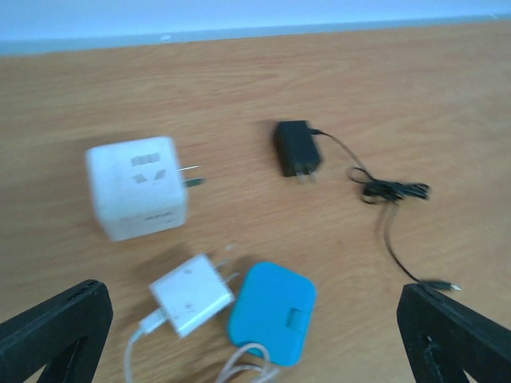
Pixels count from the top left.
When packing items in order from the camera's right side to its left side, would the gripper be packed after the white charger?
=> no
Which side of the flat blue hub would I tap, left or right as seen in the image, to move it farther from the white cube adapter?
=> left
Tearing strips off a print of this image starting at its bottom, which of the white cube adapter or the flat blue hub is torn away first?
=> the flat blue hub
With left and right reversed by mistake, which of the flat blue hub or the white cube adapter would be picked as 'the one on the right'?
=> the white cube adapter
Scanning the camera image from right to left, does the white charger show up later than the gripper?
=> yes
